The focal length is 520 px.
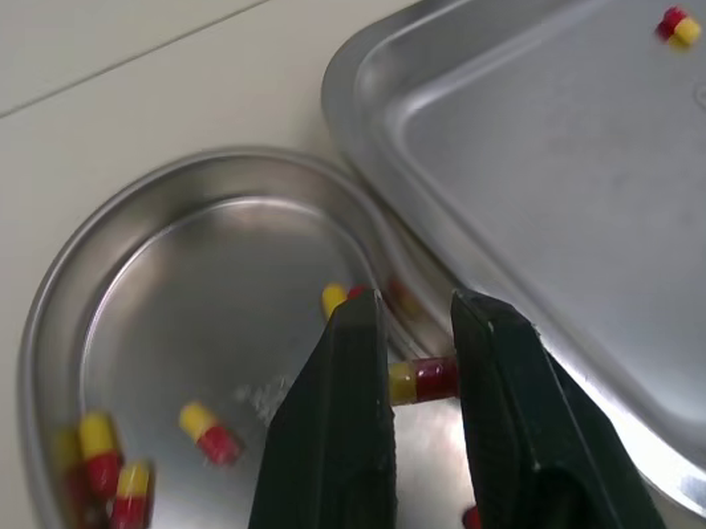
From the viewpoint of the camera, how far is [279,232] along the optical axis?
16.3cm

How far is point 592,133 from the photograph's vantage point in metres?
0.195

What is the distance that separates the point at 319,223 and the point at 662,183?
125 millimetres

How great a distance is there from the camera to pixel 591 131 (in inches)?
7.71

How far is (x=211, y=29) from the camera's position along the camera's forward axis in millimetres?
221

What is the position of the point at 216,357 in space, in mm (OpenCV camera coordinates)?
(-38, 26, 150)

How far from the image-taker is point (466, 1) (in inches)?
7.61

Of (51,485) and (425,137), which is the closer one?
(51,485)

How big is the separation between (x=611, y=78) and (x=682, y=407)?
0.449ft

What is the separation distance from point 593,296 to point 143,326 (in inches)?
5.33

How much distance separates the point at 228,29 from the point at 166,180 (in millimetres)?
89

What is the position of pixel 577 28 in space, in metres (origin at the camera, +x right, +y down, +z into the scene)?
(0.100, -0.105, 0.224)

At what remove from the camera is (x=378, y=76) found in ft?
0.618

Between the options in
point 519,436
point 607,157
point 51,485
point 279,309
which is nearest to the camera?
point 519,436

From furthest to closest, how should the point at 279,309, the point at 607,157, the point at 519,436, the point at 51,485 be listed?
the point at 607,157 > the point at 279,309 > the point at 51,485 > the point at 519,436

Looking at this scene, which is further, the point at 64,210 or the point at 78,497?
the point at 64,210

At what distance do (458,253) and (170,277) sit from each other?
8.6 cm

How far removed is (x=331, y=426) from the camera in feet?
0.210

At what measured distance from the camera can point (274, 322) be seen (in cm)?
15.4

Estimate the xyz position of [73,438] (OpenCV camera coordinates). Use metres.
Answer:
(-0.072, 0.045, 0.138)

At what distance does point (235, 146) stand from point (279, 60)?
0.058 m

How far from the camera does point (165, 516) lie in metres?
0.130

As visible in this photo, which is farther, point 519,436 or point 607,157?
point 607,157
